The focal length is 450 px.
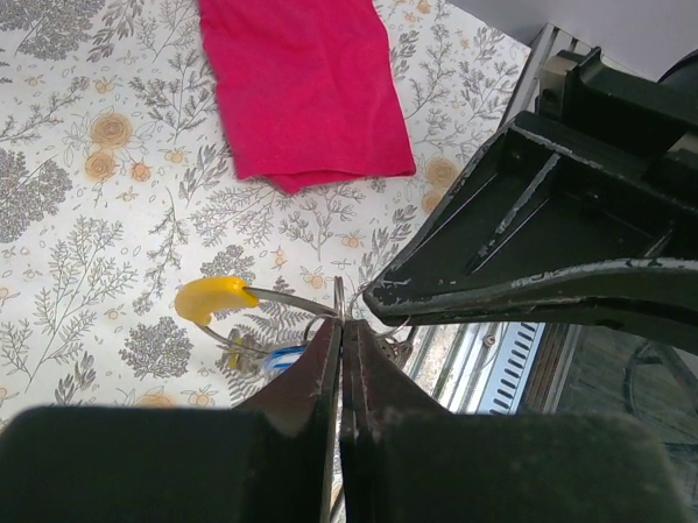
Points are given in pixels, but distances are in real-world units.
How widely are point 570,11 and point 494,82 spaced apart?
0.151m

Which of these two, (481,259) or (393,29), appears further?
(393,29)

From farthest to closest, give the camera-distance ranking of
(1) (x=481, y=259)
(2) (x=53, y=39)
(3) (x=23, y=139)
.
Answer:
(2) (x=53, y=39) → (3) (x=23, y=139) → (1) (x=481, y=259)

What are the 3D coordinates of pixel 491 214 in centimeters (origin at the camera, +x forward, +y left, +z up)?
(15.7, -4.9, 1.6)

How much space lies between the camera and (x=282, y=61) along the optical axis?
0.492 m

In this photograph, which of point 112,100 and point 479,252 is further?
point 112,100

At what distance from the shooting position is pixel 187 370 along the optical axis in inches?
16.33

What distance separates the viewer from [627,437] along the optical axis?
0.032 m

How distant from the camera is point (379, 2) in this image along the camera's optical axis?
1.892ft

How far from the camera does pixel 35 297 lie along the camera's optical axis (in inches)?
16.06

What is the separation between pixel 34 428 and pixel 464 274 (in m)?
0.133

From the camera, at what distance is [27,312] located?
1.323ft

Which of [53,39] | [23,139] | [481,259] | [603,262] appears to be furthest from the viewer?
[53,39]

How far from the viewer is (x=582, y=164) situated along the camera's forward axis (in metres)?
0.140

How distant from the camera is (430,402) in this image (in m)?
0.080

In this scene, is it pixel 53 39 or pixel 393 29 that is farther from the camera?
pixel 393 29

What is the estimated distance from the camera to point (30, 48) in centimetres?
47.3

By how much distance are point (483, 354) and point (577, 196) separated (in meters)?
0.351

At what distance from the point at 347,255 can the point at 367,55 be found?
9.43 inches

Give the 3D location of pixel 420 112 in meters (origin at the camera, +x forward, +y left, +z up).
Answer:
(0.543, -0.085, 0.178)

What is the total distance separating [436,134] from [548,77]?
0.407 meters

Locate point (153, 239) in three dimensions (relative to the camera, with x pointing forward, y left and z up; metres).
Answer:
(0.442, 0.191, 0.022)
